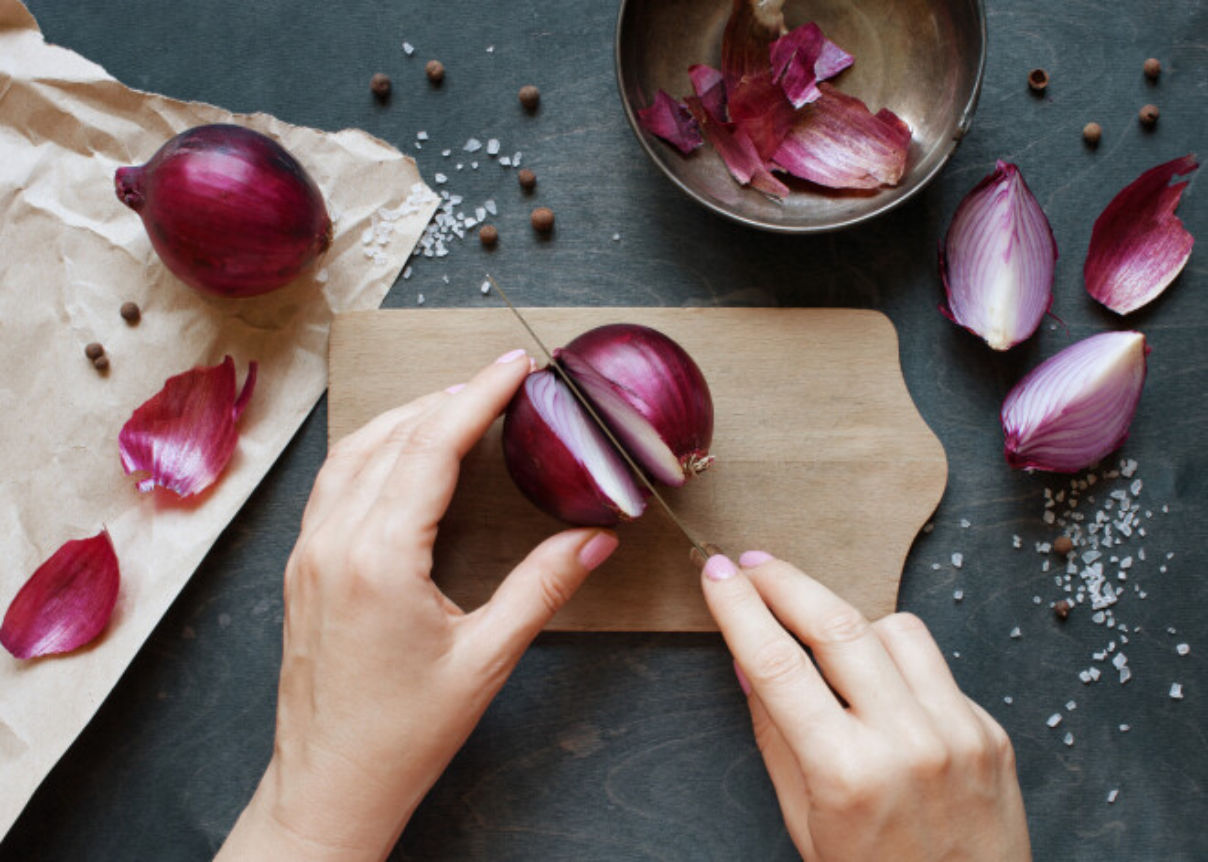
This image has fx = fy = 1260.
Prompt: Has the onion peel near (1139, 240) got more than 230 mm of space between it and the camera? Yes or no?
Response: yes

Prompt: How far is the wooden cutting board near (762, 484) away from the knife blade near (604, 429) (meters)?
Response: About 0.076 m apart.

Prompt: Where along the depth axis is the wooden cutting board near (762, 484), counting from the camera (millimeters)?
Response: Estimated at 467 mm.

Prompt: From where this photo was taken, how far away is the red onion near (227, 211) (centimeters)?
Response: Estimated at 43.8 cm.

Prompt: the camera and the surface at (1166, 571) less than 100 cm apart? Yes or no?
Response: yes

